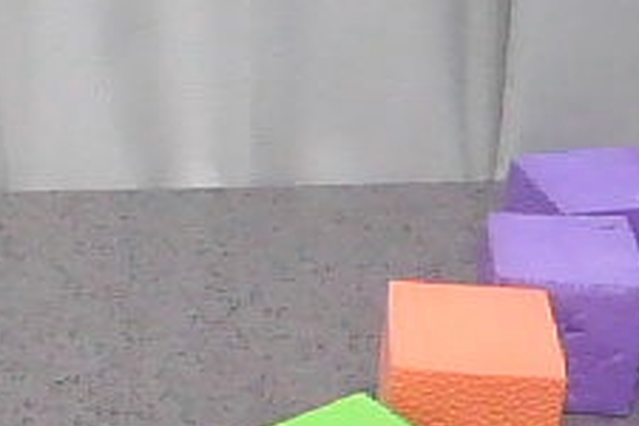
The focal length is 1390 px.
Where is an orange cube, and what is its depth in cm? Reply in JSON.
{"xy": [472, 356], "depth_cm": 48.4}
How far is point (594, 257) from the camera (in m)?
0.55
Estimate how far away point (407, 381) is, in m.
0.48
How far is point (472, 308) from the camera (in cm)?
51.2
